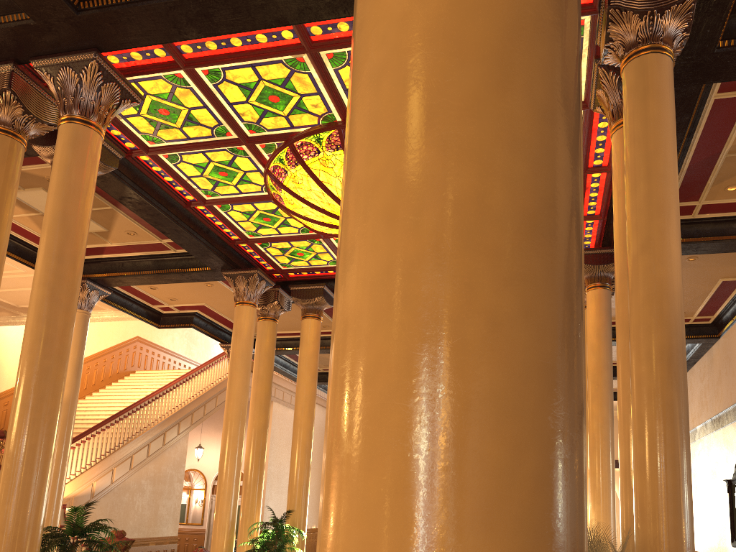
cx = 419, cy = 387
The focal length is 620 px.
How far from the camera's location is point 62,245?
5.21m

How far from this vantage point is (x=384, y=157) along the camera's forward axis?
0.79 meters

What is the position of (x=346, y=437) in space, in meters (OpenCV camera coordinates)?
(-0.08, 0.06, 0.75)

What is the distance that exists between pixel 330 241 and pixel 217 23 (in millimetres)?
4696

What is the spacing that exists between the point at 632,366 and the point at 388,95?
11.9ft

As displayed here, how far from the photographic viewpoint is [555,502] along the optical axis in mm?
709

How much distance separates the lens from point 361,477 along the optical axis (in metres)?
0.72

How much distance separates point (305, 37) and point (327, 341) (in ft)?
32.6

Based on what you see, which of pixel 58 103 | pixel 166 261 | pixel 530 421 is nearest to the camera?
pixel 530 421

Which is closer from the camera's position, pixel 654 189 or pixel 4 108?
pixel 654 189

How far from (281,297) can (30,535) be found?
6.77 m

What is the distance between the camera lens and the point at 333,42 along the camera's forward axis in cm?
553

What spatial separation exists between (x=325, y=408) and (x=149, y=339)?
26.2 ft

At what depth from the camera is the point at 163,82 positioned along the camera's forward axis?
6.14 meters

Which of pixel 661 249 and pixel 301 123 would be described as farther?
pixel 301 123

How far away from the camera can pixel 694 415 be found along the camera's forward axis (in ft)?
51.4

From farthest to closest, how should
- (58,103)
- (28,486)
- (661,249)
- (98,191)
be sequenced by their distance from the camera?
(98,191) → (58,103) → (28,486) → (661,249)

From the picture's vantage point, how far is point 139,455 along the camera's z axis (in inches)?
569

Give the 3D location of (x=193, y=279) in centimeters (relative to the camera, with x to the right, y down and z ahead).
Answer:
(-385, -184, 1069)

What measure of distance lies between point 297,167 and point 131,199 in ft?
7.83

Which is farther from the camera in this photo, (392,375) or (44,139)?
(44,139)

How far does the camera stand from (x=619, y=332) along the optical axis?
16.3 feet

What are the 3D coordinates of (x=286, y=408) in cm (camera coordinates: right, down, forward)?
(-472, 77, 2261)
